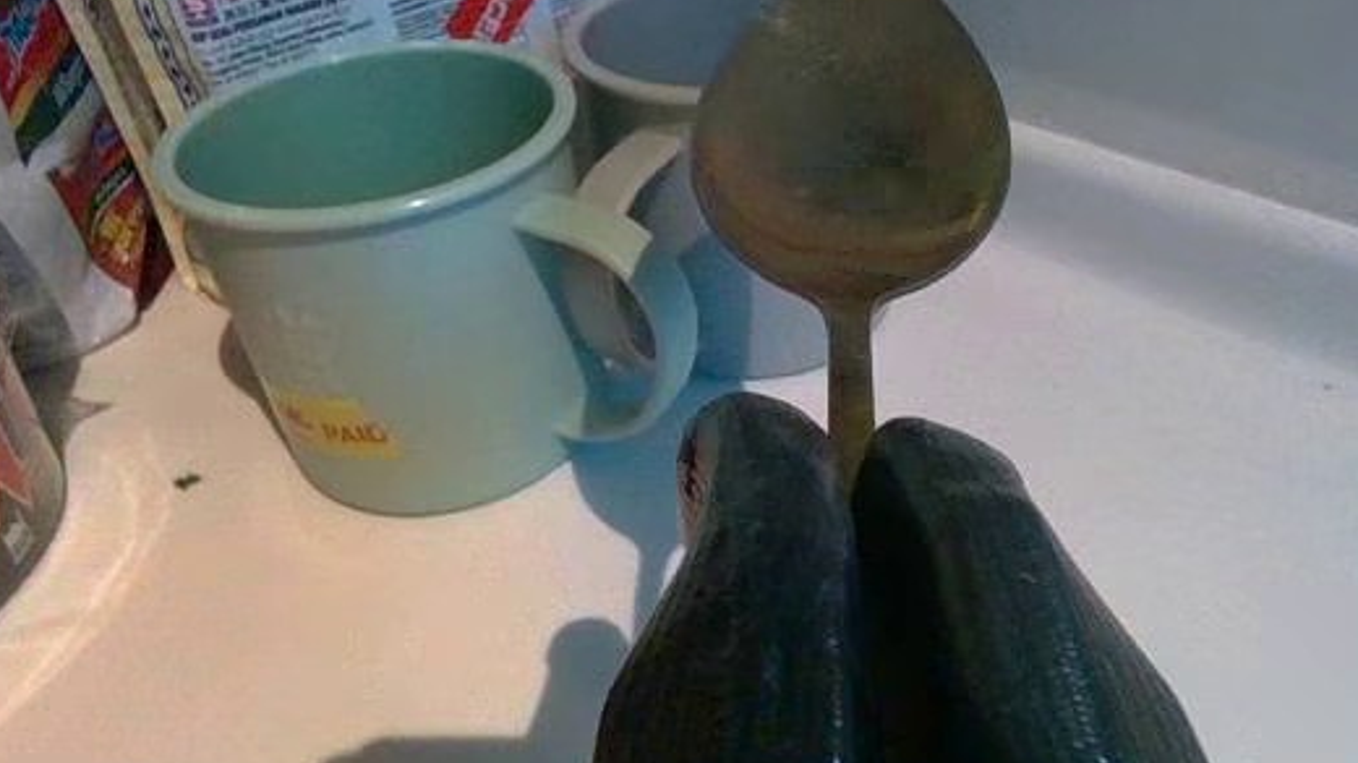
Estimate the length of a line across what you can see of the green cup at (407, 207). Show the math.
Real span ~ 10.7 cm
Endpoints: (332, 58), (543, 475)
Span in the image = sqrt((543 - 332)**2 + (475 - 58)**2) = 467 px
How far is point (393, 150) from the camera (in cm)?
24.5
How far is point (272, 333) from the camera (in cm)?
21.0
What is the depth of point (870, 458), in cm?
9.0
